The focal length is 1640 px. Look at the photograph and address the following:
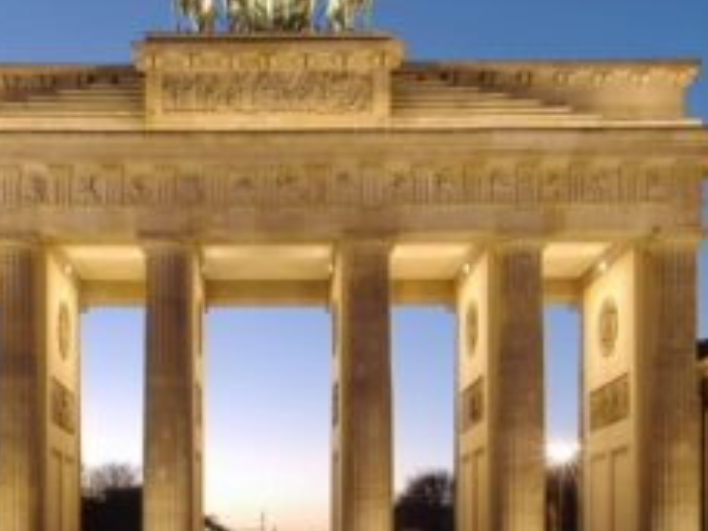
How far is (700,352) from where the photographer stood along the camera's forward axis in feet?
212

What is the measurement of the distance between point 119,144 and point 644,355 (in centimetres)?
1866

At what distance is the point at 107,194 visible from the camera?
5430cm

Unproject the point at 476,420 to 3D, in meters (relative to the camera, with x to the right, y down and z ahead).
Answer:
(4.45, 5.65, 59.88)

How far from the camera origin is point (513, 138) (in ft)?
177

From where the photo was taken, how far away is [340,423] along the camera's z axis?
55611 millimetres

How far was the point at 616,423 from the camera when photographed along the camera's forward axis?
58.4m

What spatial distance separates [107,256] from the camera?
58641 mm

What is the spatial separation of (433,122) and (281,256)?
7.72 meters

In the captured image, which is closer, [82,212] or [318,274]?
[82,212]

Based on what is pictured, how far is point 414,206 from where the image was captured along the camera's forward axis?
54466 mm

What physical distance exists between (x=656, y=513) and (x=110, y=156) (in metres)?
21.3

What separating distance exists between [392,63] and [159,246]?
10.0 meters

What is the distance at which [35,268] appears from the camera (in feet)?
179

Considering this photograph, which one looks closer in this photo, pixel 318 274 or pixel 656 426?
pixel 656 426

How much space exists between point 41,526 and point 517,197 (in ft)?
62.8

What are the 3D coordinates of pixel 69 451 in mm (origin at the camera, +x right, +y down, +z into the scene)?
(-11039, 7239, 63121)

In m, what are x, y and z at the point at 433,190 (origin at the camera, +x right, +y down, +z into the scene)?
(2.61, -2.47, 54.50)

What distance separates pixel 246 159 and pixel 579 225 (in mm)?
11170

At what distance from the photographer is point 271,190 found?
179ft
